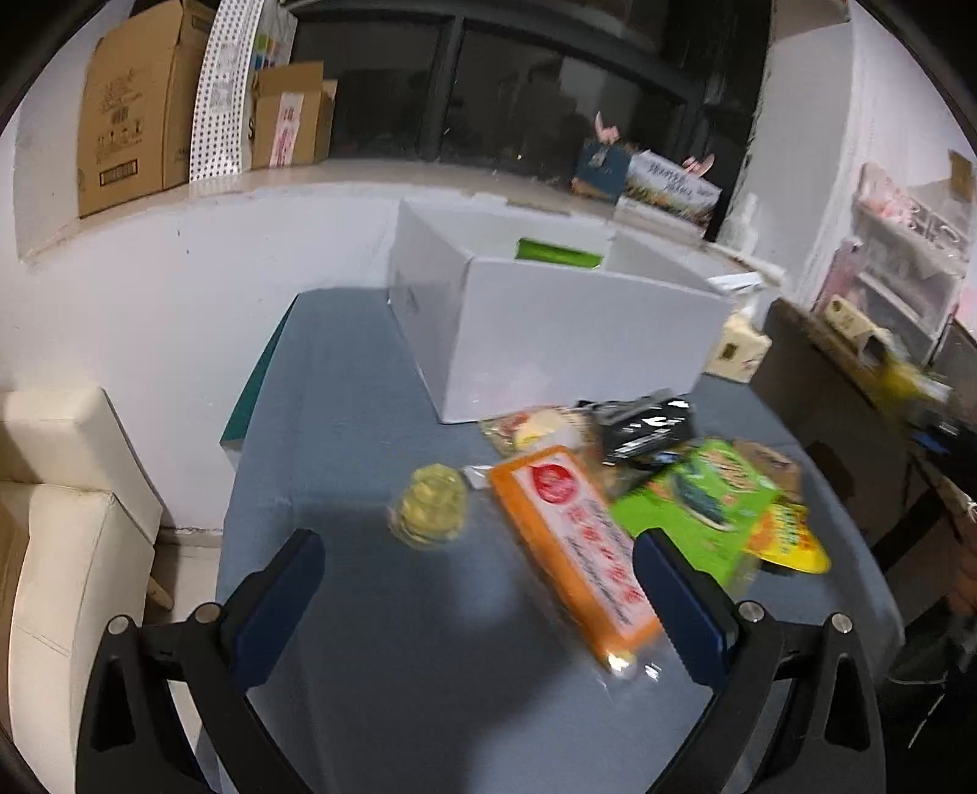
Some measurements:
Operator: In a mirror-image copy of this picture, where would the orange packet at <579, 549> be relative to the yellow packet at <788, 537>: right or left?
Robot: right
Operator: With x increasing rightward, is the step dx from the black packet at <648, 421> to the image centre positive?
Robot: no
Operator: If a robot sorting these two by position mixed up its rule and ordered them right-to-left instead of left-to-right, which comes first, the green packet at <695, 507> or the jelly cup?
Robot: the green packet
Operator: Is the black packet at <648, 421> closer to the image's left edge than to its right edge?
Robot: no
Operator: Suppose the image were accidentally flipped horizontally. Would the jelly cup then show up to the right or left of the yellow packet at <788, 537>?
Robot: right
